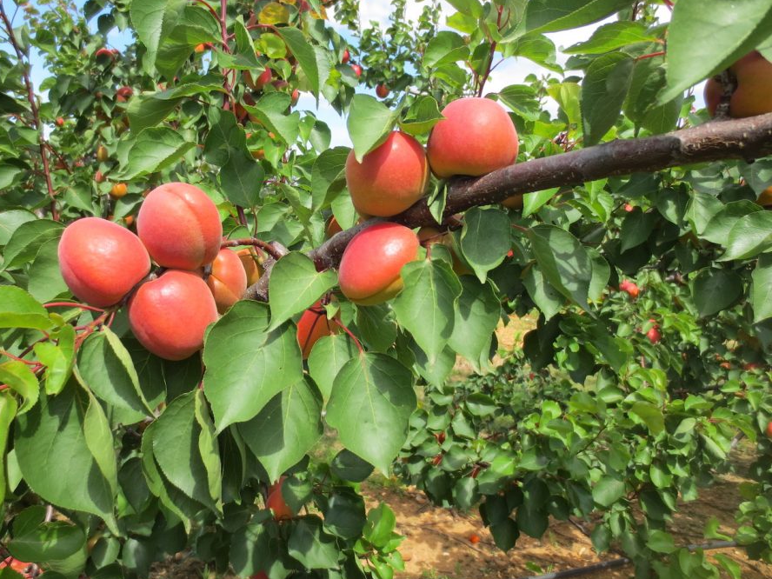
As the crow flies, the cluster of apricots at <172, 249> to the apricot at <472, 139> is 189 mm.
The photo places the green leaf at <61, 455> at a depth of 319 mm.
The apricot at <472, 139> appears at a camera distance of 337 mm.
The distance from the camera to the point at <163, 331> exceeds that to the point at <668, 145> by 69 mm.
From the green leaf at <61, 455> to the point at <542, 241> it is 286 mm.
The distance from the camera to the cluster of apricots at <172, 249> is 378 mm.
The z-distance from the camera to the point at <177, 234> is 372 mm.
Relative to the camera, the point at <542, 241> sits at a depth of 351 mm.
